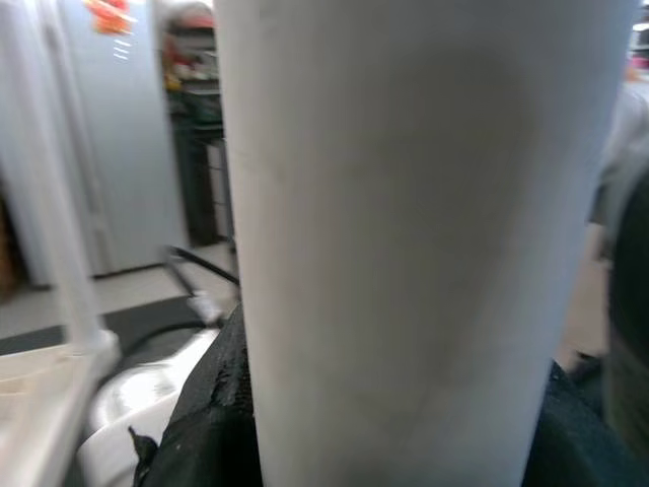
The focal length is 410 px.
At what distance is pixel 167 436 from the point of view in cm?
6.2

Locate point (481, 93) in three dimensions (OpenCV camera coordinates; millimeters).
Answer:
(16, -15, 43)

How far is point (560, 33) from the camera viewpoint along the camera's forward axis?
4.2 cm

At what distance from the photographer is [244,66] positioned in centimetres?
4.9

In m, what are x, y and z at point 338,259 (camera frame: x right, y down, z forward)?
(0.001, 0.002, 0.051)

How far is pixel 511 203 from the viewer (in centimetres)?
4.8

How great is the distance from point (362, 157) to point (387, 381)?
1.19 inches

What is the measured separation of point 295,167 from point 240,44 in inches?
0.63

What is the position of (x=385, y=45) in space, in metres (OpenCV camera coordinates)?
(0.006, -0.020, 0.042)

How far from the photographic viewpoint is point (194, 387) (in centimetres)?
6.8

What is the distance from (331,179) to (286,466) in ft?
0.138

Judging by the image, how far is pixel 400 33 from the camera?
1.63 inches

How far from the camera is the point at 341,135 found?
0.046m

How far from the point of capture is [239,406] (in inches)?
2.44

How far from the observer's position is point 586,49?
0.043 m

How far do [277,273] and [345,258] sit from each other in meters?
0.010

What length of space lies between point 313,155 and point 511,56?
0.075 feet

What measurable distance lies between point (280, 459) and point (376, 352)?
0.022m
